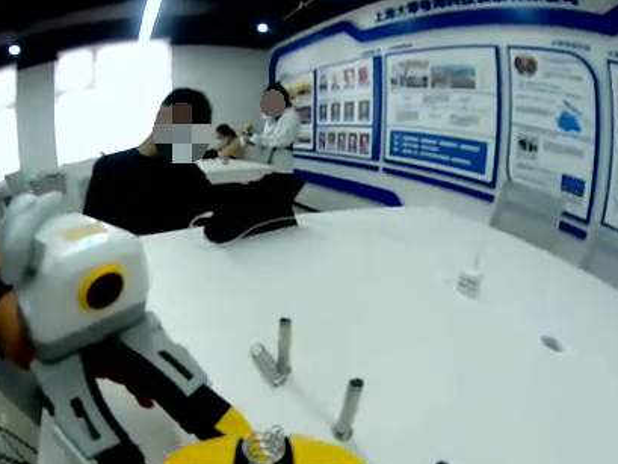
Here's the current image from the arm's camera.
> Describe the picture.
A gripper reaches over a white surface with small metallic cylinders and a spring on it, while people sit and stand in a room with display panels on the wall.
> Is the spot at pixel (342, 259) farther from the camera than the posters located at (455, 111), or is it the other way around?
Farther: the posters located at (455, 111)
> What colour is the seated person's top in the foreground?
Black
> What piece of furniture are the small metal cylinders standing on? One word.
Table
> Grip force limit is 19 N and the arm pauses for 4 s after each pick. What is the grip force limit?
The grip force limit is 19 N.
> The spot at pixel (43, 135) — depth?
I'd say 3.11 m.
